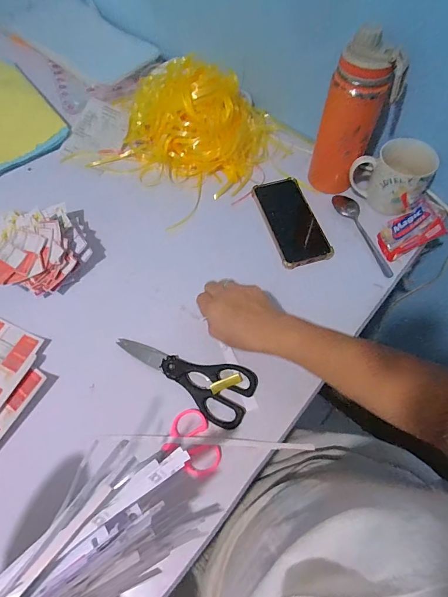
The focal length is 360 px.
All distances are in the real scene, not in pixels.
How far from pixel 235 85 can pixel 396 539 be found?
65.3cm

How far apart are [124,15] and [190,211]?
53.3 cm

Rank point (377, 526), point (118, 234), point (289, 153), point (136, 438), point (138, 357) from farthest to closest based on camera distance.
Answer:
point (289, 153)
point (118, 234)
point (138, 357)
point (136, 438)
point (377, 526)

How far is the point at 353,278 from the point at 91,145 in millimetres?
522

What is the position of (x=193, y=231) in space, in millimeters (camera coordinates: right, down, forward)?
(-51, -113, 606)

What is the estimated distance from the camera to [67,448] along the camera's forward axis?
440mm

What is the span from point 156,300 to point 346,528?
369 millimetres

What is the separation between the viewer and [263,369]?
475 millimetres

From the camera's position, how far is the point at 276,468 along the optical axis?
52.7 centimetres

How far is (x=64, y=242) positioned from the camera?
508 mm

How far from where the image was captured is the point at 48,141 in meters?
0.68

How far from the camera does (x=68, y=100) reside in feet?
2.39

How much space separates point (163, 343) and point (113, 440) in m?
0.13

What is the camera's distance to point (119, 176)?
25.48 inches

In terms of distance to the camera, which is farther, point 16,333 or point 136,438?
point 16,333

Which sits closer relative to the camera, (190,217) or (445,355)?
(190,217)

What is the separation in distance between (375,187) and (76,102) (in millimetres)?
597

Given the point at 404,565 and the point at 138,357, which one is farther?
the point at 138,357

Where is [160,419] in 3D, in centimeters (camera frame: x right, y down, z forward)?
(-8.0, 15.2, 45.4)

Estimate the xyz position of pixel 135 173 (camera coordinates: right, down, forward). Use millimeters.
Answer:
(-159, -223, 644)

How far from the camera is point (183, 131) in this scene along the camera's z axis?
614 millimetres

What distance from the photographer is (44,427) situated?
44.5 centimetres

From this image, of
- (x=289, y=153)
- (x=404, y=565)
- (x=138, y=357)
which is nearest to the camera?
(x=404, y=565)
